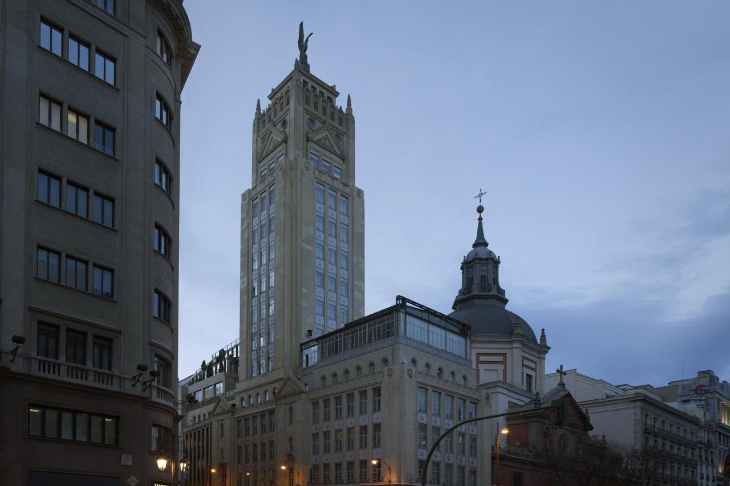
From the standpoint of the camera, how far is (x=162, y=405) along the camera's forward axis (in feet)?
132

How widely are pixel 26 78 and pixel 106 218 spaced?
7591mm

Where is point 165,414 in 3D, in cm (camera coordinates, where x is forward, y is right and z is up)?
(4138, -1049, -902)

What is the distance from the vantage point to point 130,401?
3775cm

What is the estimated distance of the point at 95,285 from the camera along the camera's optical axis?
125 ft

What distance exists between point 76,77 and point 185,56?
12.5 metres

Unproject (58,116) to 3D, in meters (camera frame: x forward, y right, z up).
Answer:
(38.09, -14.85, 6.12)

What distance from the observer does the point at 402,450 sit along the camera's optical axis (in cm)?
7938

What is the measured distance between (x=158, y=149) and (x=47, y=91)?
7818mm

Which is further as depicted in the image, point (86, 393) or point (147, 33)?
point (147, 33)

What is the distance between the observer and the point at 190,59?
51.1m

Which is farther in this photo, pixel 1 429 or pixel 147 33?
pixel 147 33

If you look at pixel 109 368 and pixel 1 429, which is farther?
pixel 109 368

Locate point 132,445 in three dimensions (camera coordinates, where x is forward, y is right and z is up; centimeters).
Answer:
(3750, -1108, -964)

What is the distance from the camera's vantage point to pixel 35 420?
111 ft

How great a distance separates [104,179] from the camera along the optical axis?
130 ft

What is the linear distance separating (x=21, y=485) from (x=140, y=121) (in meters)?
19.3

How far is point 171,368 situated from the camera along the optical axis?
144 ft

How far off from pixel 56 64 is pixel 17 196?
7.26 metres

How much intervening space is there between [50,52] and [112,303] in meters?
12.5

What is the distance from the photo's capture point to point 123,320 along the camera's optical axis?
38.8 meters
